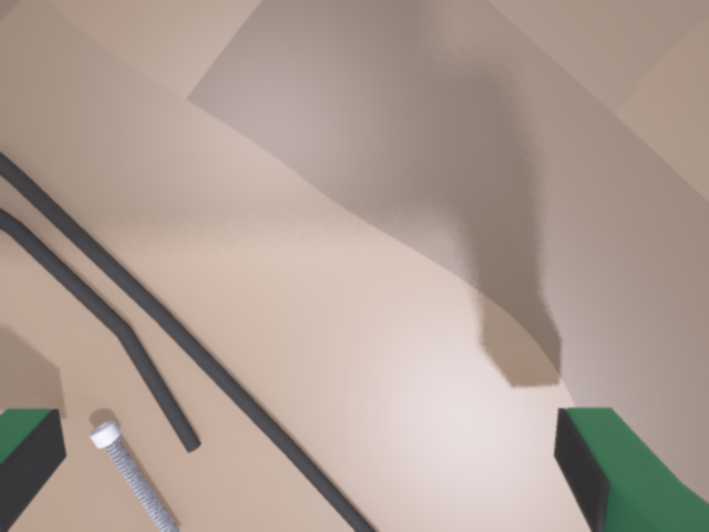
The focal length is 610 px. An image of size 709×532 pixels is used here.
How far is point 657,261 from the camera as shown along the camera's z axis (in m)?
0.112

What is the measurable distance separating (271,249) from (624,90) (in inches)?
2.62

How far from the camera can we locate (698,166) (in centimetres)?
10.9

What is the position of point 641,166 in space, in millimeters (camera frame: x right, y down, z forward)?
(51, -17, 108)

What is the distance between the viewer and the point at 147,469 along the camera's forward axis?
115 mm

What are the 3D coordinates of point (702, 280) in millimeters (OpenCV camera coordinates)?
(64, 3, 113)

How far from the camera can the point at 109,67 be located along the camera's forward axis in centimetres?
10.0

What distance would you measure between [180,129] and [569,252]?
0.071m

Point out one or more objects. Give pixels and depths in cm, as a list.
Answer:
- bolt (132, 473): 11.1 cm

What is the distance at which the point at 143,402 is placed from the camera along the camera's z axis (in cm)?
11.2

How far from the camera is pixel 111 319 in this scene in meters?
0.106

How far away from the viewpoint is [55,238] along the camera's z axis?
0.105 meters

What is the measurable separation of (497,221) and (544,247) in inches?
0.39

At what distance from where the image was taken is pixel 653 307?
0.114 m

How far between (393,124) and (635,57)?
43 mm
